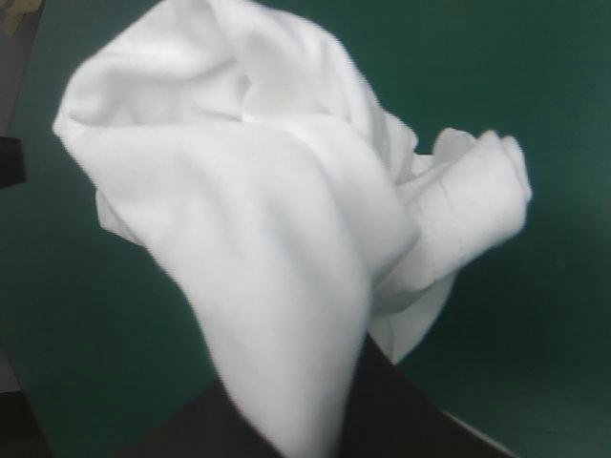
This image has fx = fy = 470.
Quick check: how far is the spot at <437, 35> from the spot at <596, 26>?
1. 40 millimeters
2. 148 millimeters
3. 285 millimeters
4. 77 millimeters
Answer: 4
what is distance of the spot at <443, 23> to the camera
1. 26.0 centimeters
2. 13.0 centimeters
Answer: 1
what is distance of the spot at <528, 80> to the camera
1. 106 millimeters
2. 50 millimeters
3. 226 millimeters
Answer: 3
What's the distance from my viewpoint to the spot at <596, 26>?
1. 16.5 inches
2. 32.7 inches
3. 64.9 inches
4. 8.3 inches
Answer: 4
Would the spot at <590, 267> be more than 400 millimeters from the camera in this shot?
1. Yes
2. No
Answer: 2
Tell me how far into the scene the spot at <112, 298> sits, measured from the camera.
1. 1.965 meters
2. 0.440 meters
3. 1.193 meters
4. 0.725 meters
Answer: 2
